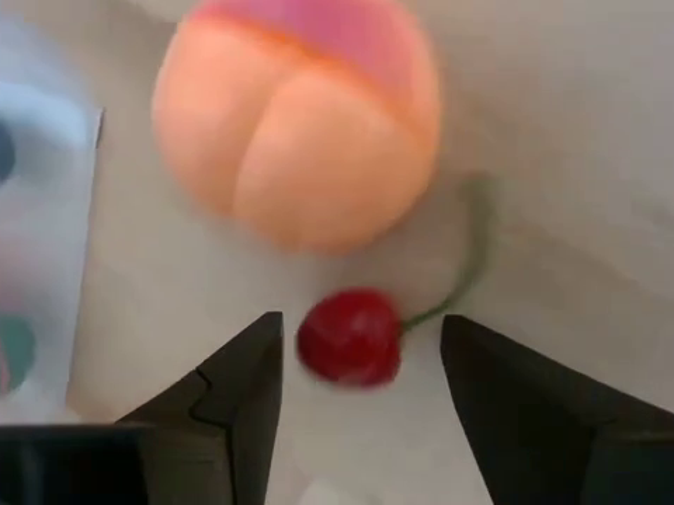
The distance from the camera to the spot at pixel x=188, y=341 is 0.141 metres.
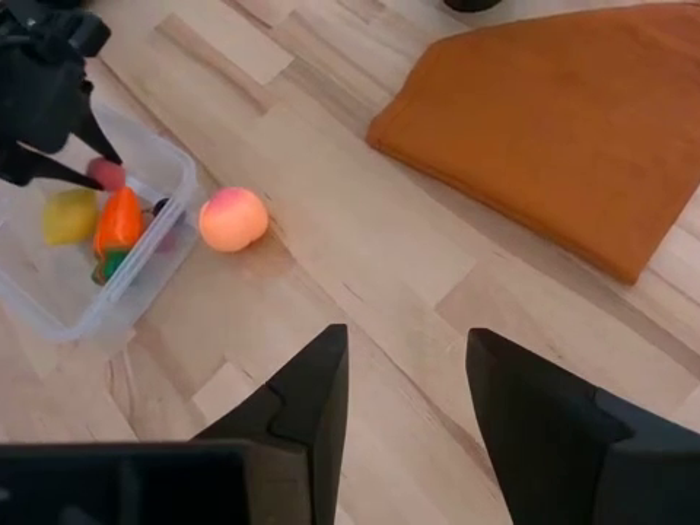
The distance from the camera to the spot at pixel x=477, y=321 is 0.336 metres.
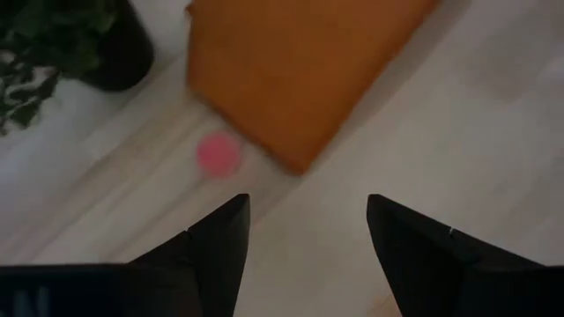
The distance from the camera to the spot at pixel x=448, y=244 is 0.066 metres.
